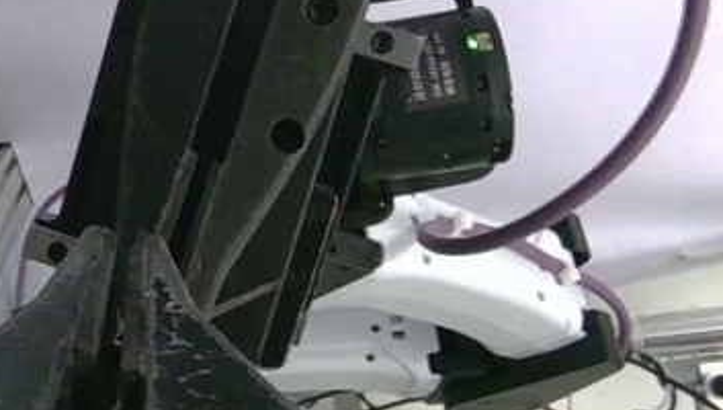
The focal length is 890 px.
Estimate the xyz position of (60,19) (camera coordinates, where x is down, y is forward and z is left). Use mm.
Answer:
(-161, 730, 261)

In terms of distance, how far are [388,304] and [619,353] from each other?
148 millimetres

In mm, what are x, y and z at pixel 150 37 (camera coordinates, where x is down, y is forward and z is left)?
(-39, 203, 50)

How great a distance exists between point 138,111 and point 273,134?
32mm

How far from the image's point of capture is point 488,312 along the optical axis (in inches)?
18.94

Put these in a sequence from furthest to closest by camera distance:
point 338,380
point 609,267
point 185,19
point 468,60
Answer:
1. point 609,267
2. point 338,380
3. point 468,60
4. point 185,19

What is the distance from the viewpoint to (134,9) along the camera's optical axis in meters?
0.21

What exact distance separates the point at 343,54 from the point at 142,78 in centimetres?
4.7

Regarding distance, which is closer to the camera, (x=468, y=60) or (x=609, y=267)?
(x=468, y=60)

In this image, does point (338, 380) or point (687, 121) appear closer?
point (338, 380)

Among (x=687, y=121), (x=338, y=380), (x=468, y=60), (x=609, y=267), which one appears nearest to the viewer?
(x=468, y=60)

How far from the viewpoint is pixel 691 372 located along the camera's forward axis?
3.042 ft

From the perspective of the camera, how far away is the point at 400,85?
0.976ft

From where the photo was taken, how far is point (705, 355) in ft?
3.07

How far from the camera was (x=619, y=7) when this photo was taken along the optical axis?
0.82 meters

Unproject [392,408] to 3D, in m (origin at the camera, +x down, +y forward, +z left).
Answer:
(0.125, 0.573, -0.015)

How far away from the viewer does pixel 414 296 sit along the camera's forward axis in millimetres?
450

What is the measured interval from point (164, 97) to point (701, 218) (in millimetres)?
861

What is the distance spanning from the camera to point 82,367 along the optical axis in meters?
0.09

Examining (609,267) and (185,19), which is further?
(609,267)

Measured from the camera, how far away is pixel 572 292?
51.9cm

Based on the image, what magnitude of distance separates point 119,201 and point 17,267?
2.037ft

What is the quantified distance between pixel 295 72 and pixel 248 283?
54mm
